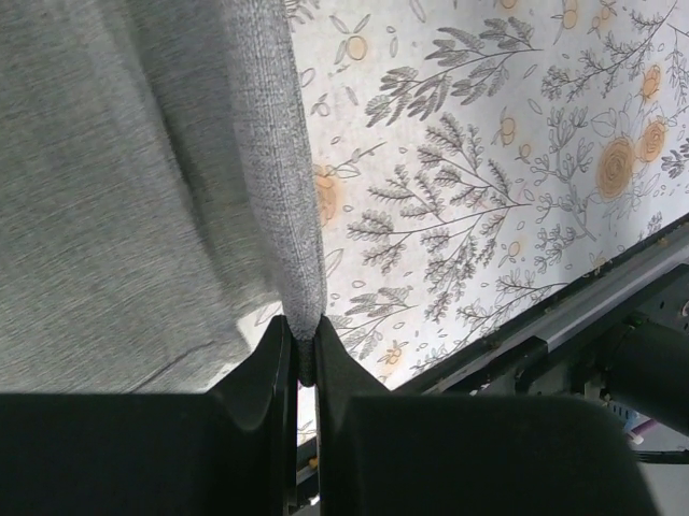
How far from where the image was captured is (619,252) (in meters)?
0.336

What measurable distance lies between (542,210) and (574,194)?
3.0cm

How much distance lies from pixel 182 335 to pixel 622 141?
28.9 centimetres

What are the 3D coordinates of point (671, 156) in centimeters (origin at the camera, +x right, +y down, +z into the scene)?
(22.7, -7.1, 33.8)

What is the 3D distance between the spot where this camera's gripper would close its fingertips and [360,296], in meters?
0.074

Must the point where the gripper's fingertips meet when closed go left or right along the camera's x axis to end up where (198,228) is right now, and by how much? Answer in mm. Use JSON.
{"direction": "left", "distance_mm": 41}

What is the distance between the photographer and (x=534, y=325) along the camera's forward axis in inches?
12.05

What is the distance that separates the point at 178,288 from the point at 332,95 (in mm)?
97

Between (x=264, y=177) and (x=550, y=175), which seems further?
(x=550, y=175)

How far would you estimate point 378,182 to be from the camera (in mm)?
210

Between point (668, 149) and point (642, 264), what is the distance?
8.3cm

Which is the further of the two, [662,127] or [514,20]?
[662,127]

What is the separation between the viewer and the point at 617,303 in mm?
346

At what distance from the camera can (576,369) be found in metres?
0.323

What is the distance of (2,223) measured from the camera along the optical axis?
0.425 ft

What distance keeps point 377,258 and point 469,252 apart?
6.2 centimetres

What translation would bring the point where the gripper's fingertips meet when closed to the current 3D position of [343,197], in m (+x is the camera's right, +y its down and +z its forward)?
(0.012, -0.047, 0.053)

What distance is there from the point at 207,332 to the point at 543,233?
20.6cm

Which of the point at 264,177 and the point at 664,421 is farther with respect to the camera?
the point at 664,421

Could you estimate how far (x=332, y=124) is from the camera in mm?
190

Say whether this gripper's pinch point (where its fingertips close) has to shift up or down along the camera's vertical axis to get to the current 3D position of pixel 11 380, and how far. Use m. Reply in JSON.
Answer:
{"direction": "down", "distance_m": 0.019}

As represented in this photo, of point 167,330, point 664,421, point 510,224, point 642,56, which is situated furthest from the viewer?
point 664,421

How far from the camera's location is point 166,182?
155 mm

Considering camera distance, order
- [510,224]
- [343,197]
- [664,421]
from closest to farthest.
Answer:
[343,197] < [510,224] < [664,421]

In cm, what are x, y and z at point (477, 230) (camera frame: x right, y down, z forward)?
(7.0, -1.4, 25.2)

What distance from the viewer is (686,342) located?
0.315 metres

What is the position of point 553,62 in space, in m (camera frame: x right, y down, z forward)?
(0.109, -0.103, 0.251)
